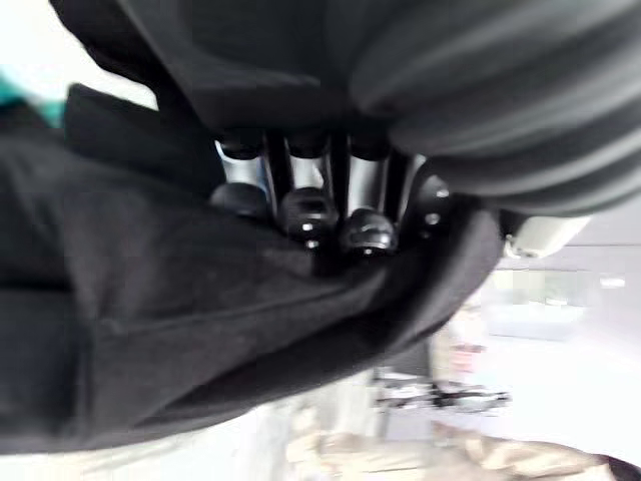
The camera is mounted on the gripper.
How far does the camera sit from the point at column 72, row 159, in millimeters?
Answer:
85 millimeters
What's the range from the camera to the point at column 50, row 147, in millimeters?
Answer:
87 millimeters
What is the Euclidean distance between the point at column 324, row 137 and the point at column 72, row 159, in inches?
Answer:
2.8 inches
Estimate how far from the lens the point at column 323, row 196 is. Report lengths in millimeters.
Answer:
80 millimeters
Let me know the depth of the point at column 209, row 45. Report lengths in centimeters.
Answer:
6.5 centimeters
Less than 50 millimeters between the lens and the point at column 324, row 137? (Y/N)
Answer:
N
